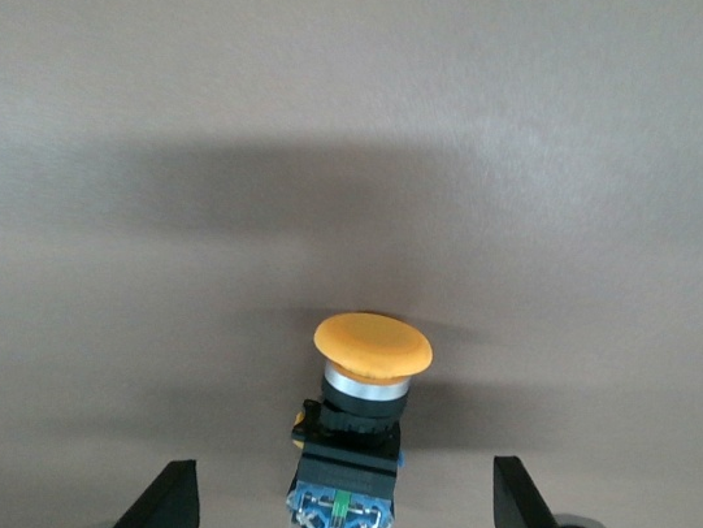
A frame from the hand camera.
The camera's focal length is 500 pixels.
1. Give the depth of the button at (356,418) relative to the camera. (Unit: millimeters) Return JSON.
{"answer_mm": 159}
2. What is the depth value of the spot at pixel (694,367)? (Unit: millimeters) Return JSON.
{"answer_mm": 172}
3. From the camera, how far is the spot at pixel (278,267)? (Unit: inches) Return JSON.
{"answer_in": 7.0}
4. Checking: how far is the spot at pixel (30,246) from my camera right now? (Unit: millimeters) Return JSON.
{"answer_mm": 182}
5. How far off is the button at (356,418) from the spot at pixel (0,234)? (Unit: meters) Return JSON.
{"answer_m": 0.140}
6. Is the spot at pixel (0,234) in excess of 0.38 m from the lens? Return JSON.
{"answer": false}
